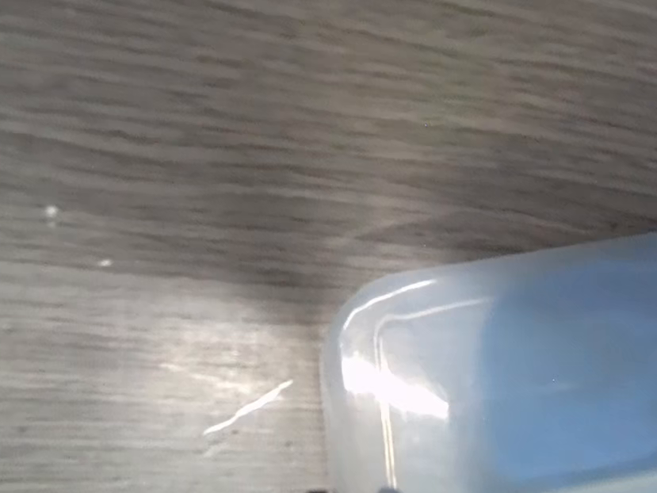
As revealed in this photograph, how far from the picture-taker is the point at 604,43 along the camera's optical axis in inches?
3.93

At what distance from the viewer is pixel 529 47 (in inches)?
3.86

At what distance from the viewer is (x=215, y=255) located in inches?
4.14

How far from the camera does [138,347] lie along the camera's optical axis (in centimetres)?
11.1

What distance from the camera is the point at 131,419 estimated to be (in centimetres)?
11.7

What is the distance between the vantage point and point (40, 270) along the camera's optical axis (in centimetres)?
10.1

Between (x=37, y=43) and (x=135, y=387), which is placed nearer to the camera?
(x=37, y=43)

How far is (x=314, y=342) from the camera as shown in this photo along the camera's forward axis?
0.117 meters

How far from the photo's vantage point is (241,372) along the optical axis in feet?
0.384

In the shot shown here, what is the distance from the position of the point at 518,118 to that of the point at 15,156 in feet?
0.303

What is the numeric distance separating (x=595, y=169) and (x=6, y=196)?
0.114 m

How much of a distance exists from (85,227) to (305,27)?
0.172 feet

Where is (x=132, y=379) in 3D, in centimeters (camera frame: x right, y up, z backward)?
(-4.1, -2.6, -11.3)

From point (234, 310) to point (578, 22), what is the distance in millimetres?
85

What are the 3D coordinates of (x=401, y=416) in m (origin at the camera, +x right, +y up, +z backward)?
(0.017, -0.036, -0.123)

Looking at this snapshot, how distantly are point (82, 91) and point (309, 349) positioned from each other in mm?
65

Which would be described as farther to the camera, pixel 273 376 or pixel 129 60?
pixel 273 376

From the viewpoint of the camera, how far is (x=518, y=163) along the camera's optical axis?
0.107 metres

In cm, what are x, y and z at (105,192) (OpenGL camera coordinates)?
(-4.0, 0.9, -9.7)
